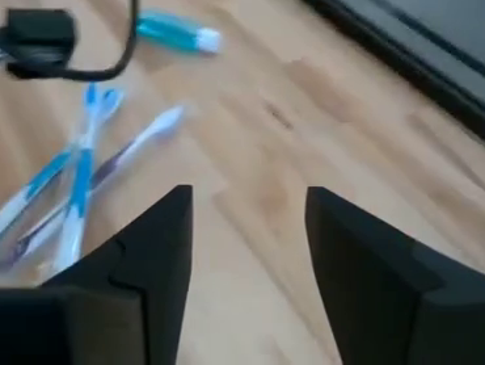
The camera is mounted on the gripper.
Query: Please say distance from gripper finger tip until the toothbrush seen at column 19, row 202.
Result: 257 millimeters
